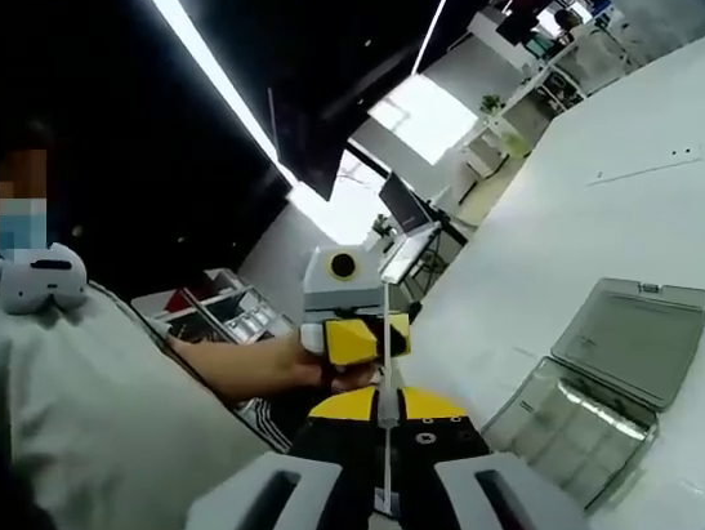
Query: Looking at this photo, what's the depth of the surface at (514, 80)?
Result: 12.6 feet
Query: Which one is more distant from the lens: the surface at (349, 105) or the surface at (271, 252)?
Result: the surface at (271, 252)
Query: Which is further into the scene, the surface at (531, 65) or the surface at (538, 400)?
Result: the surface at (531, 65)
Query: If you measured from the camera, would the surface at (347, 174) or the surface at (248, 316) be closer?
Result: the surface at (248, 316)
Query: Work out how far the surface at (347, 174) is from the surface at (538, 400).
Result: 14.2 feet
